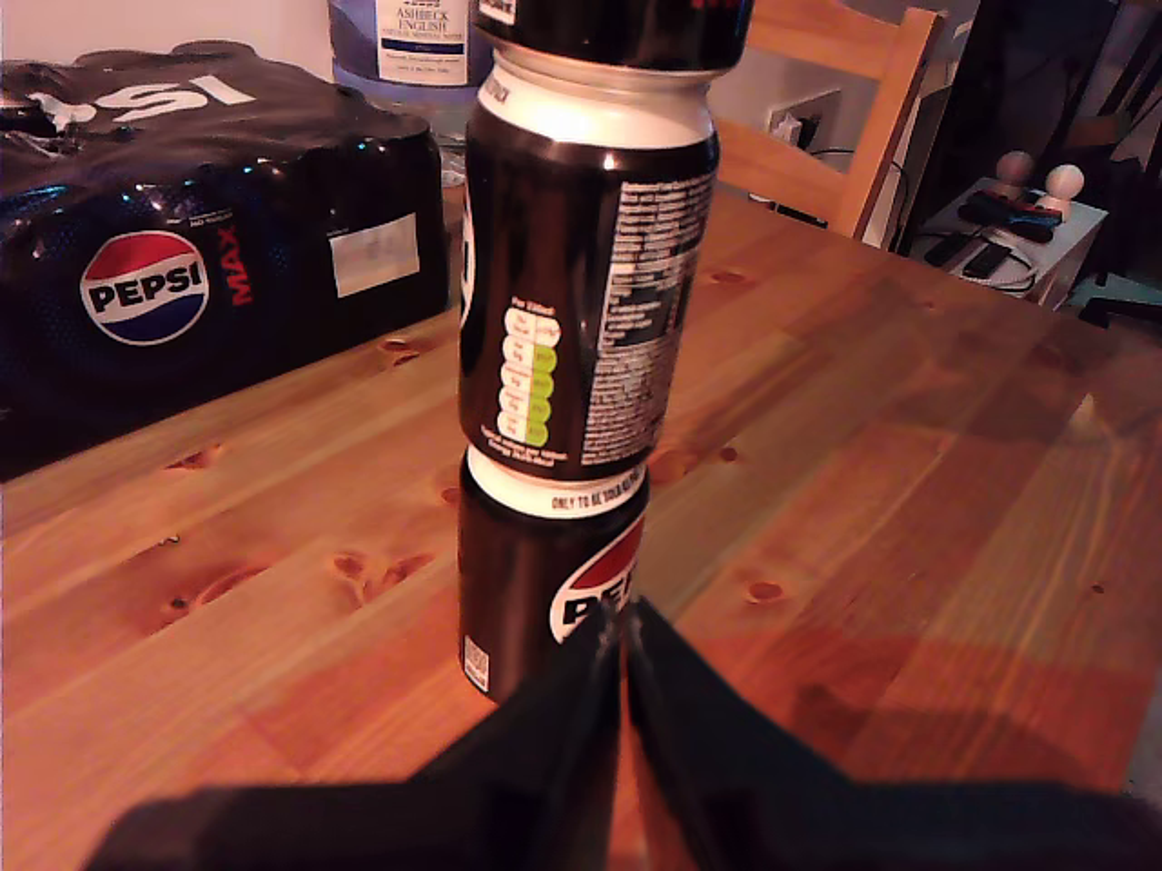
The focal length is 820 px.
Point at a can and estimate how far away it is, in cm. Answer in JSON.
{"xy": [547, 548], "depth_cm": 25.6}
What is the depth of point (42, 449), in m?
0.394
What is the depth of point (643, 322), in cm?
21.1
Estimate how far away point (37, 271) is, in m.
0.362
